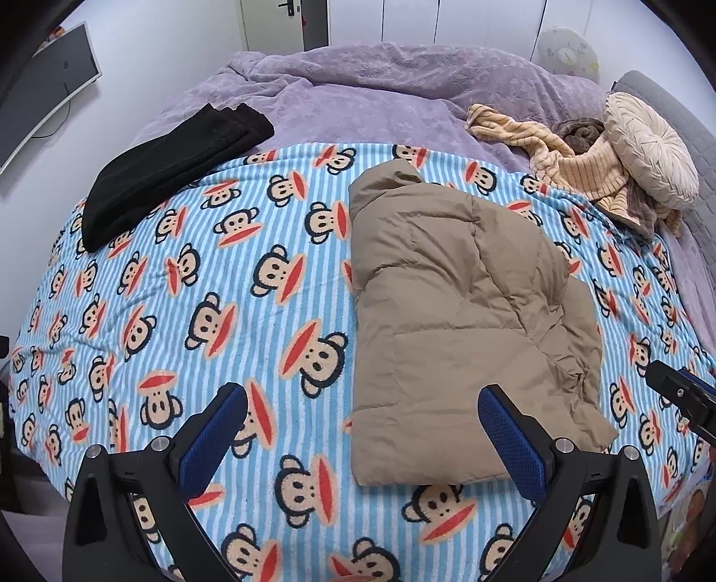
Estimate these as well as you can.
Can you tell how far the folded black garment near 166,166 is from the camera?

16.2 in

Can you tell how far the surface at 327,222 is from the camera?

16.1 in

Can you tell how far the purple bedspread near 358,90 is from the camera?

26.0 in

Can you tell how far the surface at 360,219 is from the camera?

12.4 in

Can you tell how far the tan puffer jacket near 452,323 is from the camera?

8.8 in

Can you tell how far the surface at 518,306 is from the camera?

9.3 in

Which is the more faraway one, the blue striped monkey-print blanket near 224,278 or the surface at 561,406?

the blue striped monkey-print blanket near 224,278

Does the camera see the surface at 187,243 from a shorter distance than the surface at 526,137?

yes

